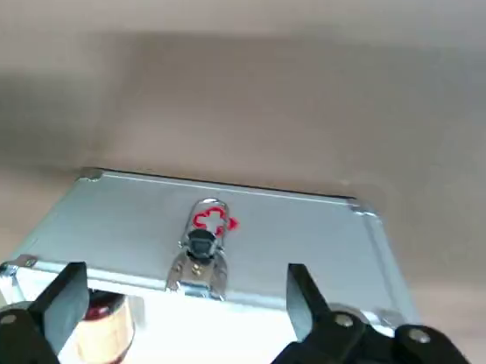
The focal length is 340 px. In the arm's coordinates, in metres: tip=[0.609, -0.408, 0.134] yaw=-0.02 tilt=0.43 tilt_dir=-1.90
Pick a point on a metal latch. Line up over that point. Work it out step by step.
Metal latch: pixel (199, 269)
Spot straight below the gripper: (222, 137)
Offset right in the image ~ -0.001 m
Offset up in the image ~ -0.032 m
Image right, in the arm's axes = (cos(yaw), sin(yaw)) = (cos(-0.02), sin(-0.02)) = (1.000, -0.020)
Image up, in the arm's axes = (-sin(yaw), cos(yaw)) = (0.020, 1.000)
Move = offset right * image right + offset up * image up = -0.001 * (1.000, -0.020) + (-0.032) * (0.020, 1.000) = (-0.002, -0.032) m
Goal = tip + move = (0.609, -0.408) + (-0.002, -0.032) = (0.607, -0.440) m
Distance to move = sqrt((-0.002)**2 + (-0.032)**2) = 0.032 m
Lined up before the move (within 0.02 m)? 0.032 >= 0.02, so no
